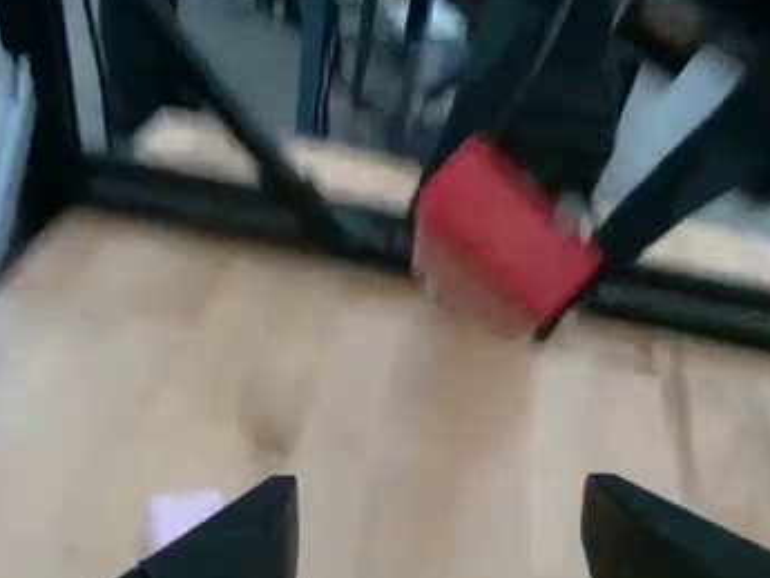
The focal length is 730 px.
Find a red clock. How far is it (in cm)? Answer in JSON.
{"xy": [503, 233], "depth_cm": 14.1}
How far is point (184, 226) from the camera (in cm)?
57.7
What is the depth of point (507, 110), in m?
0.16
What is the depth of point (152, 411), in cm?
43.3
